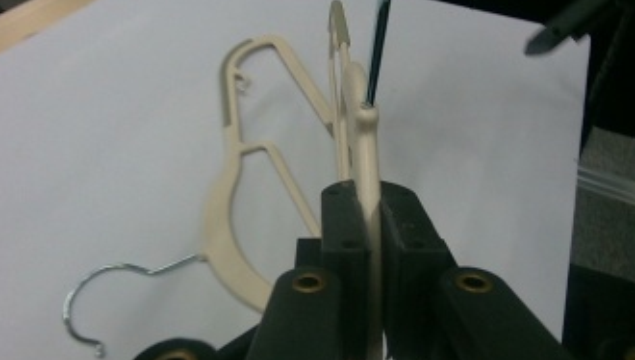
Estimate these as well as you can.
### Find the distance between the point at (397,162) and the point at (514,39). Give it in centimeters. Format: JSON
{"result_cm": 23.6}

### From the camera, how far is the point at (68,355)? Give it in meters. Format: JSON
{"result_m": 0.217}

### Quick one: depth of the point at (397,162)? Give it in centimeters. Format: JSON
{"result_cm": 31.5}

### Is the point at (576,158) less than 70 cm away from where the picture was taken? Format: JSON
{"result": true}

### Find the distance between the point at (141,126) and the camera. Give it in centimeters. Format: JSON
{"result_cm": 33.0}

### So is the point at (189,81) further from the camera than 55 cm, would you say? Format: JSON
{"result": false}

